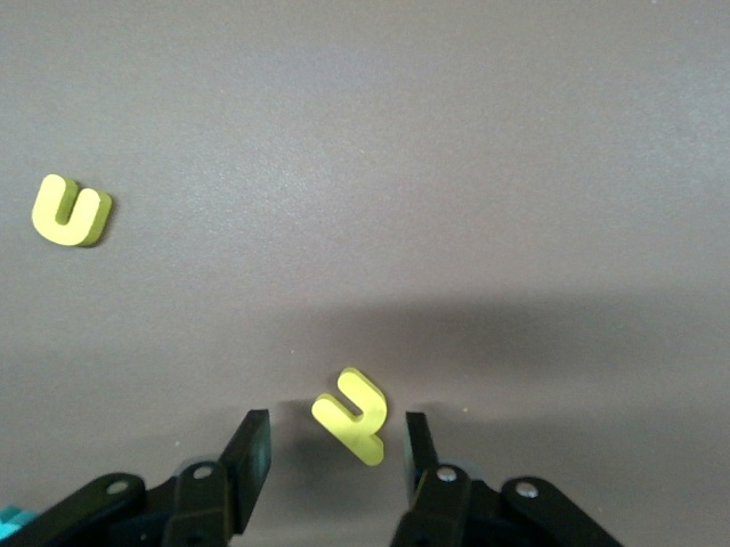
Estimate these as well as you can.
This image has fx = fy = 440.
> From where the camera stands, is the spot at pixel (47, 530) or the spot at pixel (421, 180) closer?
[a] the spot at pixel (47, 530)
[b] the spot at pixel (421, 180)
a
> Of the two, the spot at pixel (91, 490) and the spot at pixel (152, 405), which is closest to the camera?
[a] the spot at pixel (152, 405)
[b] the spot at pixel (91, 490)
b
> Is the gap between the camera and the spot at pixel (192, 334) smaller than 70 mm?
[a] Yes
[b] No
b
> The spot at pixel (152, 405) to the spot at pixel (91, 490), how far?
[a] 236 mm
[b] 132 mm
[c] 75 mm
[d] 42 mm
c
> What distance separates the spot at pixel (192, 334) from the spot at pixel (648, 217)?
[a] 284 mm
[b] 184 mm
b
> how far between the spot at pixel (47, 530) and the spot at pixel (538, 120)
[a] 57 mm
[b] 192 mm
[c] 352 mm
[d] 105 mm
b
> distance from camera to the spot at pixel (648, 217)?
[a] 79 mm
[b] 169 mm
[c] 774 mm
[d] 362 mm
b
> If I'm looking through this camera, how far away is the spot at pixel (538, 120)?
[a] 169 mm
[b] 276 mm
a
